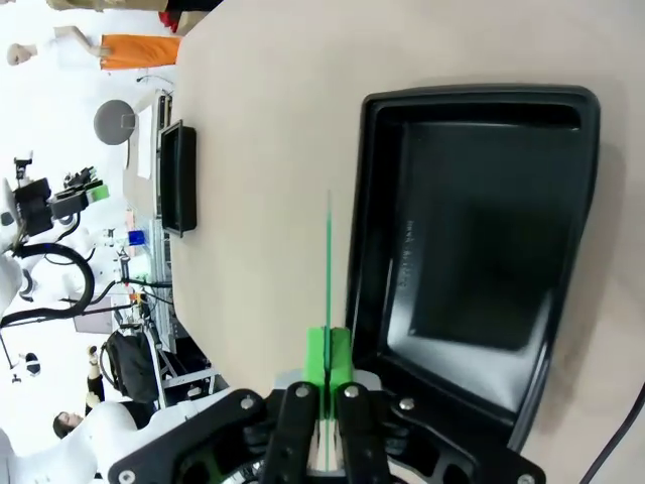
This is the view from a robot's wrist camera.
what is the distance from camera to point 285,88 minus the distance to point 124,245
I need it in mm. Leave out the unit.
-1863
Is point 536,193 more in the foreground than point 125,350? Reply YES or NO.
YES
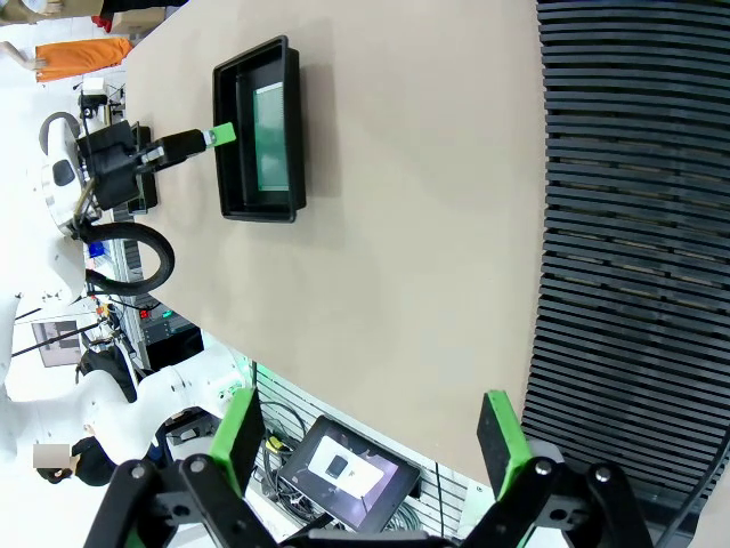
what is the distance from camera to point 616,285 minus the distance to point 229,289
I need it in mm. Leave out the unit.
-386
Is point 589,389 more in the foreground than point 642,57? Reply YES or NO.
NO
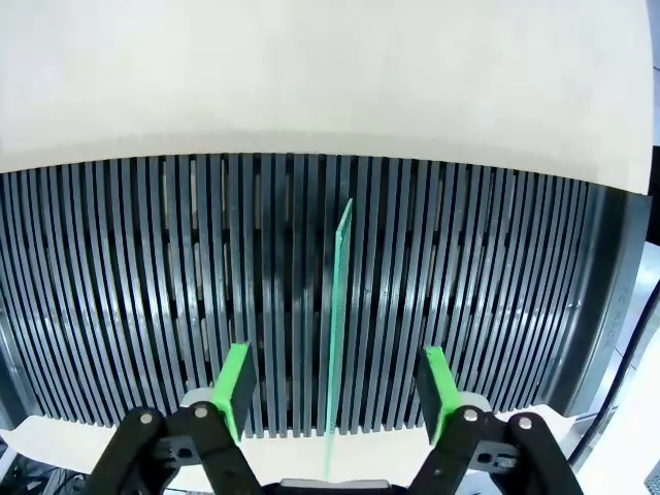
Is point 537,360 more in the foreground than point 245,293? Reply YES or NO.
NO
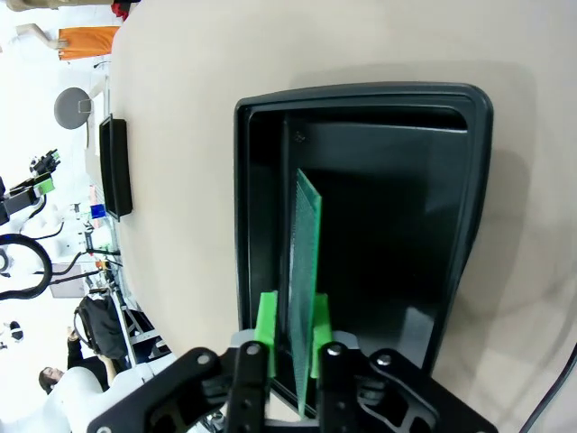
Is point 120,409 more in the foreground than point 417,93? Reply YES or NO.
YES
